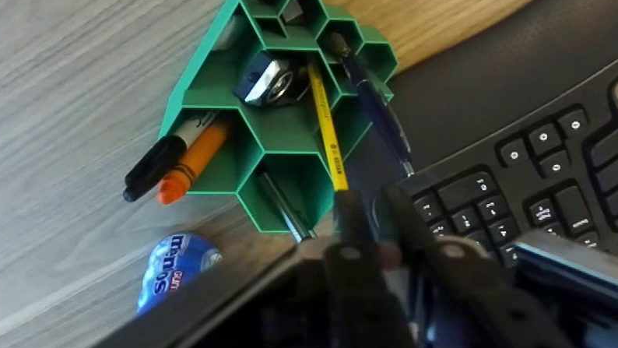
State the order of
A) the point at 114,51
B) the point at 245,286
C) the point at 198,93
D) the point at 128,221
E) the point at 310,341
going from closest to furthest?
the point at 310,341
the point at 245,286
the point at 198,93
the point at 114,51
the point at 128,221

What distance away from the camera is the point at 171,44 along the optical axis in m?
0.364

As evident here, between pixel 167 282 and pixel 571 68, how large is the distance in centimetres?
29.2

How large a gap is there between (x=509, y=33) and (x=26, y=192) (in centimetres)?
34.8

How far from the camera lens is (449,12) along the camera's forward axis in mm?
372

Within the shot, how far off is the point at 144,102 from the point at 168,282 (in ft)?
0.399

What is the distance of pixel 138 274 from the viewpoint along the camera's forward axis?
444 mm

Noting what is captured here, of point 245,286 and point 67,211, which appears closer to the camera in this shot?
point 245,286

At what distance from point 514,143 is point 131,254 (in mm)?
287

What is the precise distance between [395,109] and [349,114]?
0.185ft

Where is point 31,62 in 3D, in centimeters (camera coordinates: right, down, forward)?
(-18.0, -7.2, 36.0)

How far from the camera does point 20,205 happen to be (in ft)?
1.330

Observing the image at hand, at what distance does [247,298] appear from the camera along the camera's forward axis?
116mm

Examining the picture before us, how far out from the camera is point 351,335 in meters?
0.093

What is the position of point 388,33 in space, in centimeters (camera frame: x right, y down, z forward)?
(5.1, -9.1, 37.3)

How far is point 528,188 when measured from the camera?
38.6 cm

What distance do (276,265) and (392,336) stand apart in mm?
37

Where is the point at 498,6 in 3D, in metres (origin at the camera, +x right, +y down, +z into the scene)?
(0.121, -0.107, 0.373)

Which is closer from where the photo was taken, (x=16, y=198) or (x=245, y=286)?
(x=245, y=286)

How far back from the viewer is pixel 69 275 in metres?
0.437

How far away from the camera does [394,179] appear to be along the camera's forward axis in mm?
387

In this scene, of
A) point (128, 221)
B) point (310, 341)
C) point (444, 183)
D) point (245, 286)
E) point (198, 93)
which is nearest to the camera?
point (310, 341)

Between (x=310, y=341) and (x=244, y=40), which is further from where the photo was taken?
(x=244, y=40)
